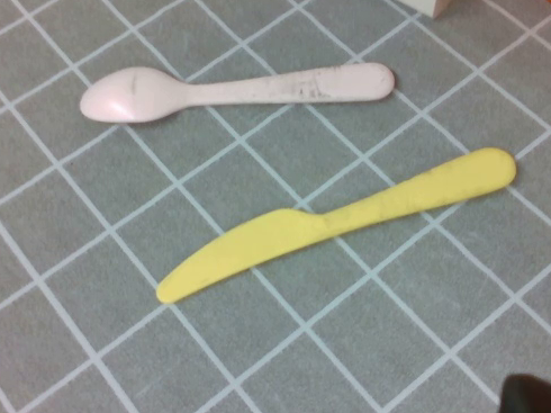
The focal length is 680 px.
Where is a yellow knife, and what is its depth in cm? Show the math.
Pixel: (281, 232)
Opposite edges: (167, 276), (512, 156)
Size in the image = √((512 − 167)² + (276 − 156)²) = 365 px
Physical size ≈ 17.3 cm
Depth = focal length × physical size / size in the image = 680 × 17.3 / 365 = 32.2 cm
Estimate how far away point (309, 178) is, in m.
0.34
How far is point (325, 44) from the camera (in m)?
0.37
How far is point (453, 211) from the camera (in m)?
0.32
